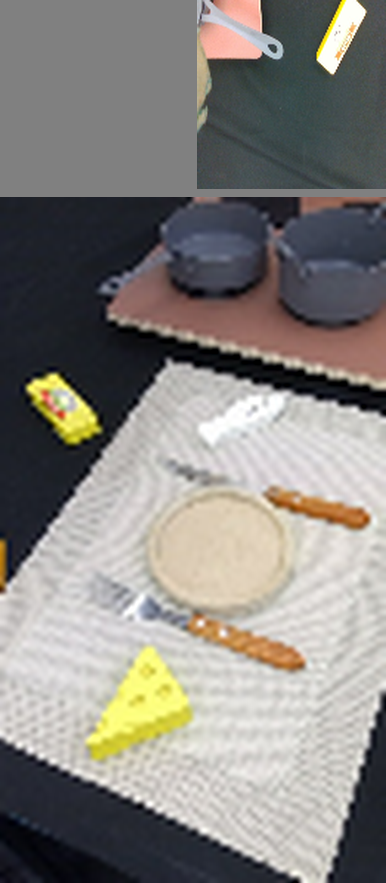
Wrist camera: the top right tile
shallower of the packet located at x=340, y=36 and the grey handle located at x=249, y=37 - the grey handle
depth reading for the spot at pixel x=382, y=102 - 12.6 in
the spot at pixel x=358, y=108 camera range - 12.7 in
